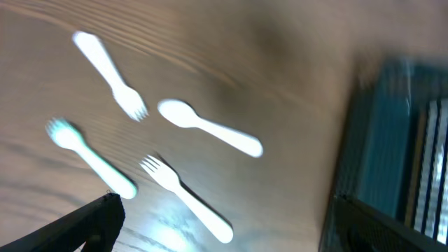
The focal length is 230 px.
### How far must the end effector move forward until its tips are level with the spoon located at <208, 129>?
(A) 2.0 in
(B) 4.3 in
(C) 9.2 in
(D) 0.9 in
C

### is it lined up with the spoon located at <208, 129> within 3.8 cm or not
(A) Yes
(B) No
B

